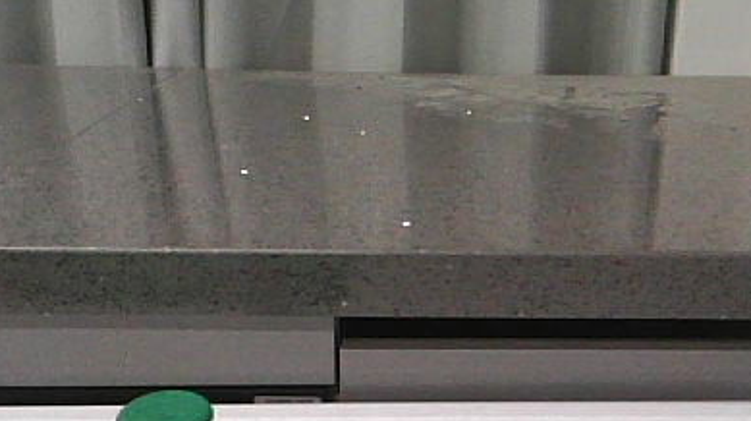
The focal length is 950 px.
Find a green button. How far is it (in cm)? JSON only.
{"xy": [170, 416], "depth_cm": 39.3}
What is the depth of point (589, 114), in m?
0.890
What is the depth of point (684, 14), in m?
1.088
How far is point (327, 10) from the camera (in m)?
1.155
